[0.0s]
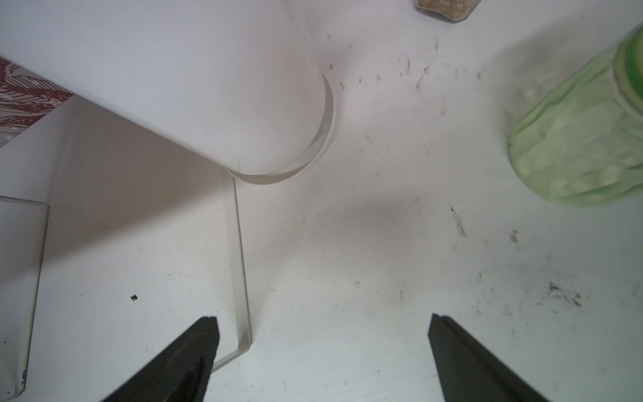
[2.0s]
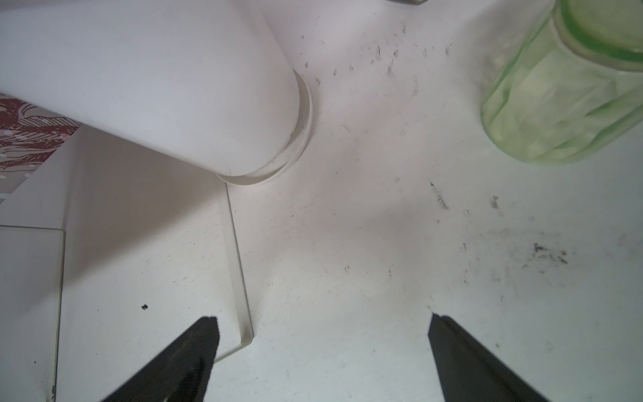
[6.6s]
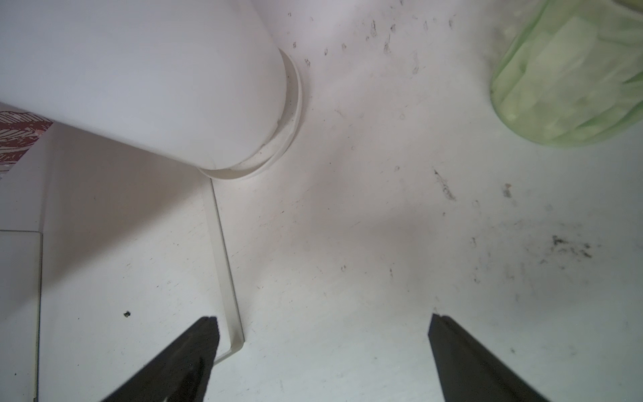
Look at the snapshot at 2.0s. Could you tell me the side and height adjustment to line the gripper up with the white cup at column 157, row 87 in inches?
left: 2.8, up: 3.3
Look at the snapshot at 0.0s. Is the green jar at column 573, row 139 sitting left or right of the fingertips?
right
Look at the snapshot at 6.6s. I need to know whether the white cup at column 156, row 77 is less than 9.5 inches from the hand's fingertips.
Yes
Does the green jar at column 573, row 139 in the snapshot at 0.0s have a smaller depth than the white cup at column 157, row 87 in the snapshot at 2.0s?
No
